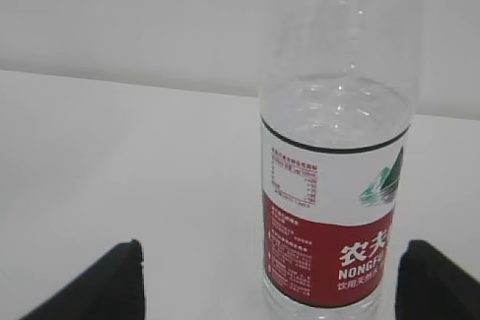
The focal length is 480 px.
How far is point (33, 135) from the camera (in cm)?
41.8
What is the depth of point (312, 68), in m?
0.168
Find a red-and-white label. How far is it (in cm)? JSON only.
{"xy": [327, 197], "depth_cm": 18.8}
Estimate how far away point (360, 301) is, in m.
0.233
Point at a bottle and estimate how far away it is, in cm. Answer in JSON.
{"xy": [339, 82], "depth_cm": 16.9}
